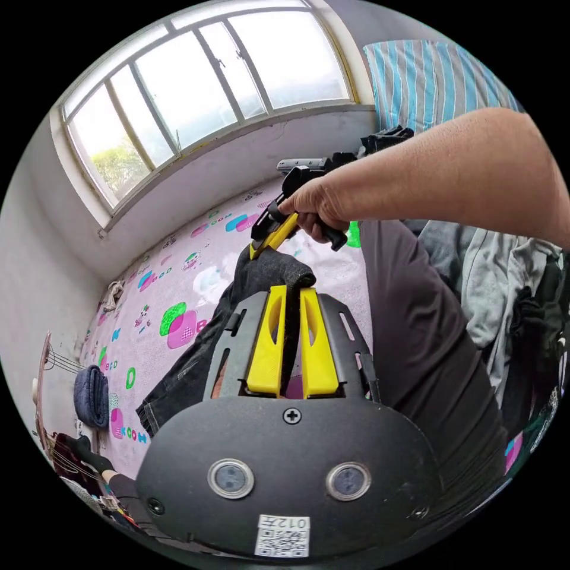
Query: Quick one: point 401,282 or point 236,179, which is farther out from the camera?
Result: point 236,179
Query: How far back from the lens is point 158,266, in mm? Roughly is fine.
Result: 712 mm
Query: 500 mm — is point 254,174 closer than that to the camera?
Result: no
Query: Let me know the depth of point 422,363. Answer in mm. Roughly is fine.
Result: 124 mm
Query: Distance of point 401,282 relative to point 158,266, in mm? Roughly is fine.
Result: 978 mm
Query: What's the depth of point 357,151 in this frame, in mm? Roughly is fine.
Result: 874 mm
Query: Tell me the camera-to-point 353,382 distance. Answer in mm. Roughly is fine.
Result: 61 mm
